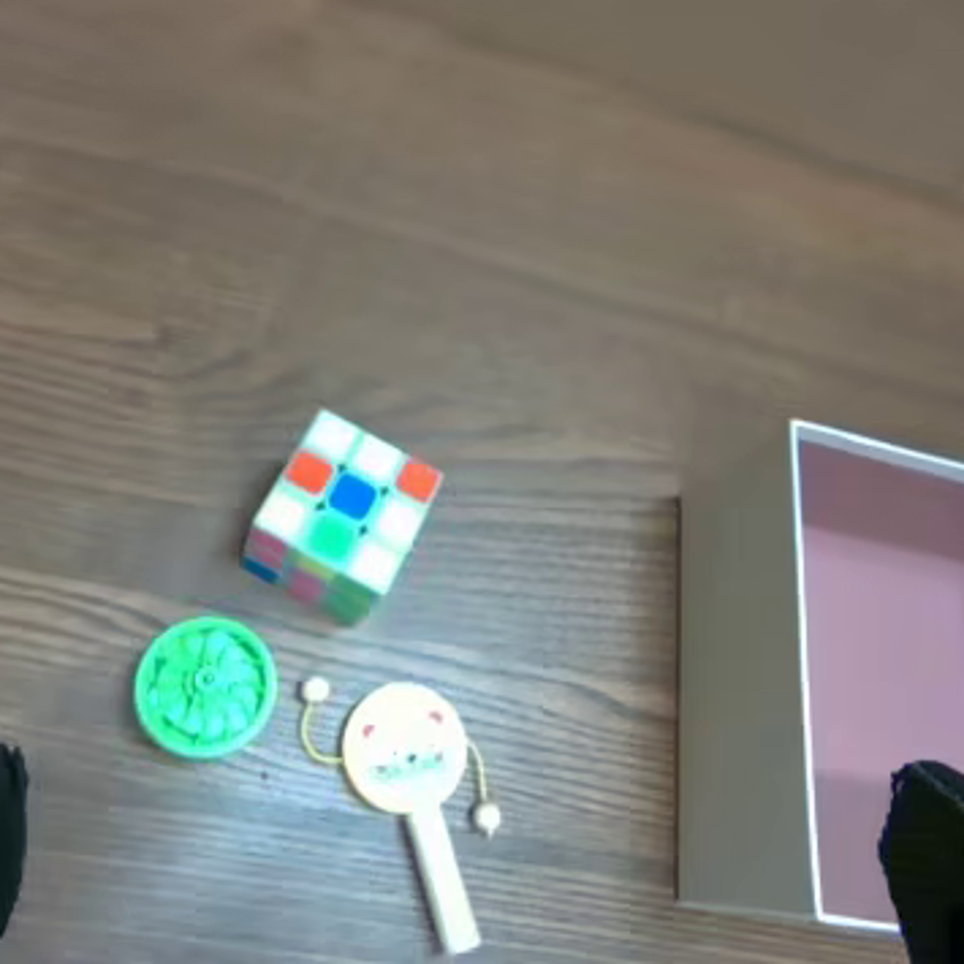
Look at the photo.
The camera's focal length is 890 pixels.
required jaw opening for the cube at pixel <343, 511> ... 56 millimetres.
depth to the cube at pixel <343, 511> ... 333 millimetres.
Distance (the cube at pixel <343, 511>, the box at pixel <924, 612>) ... 327 millimetres.
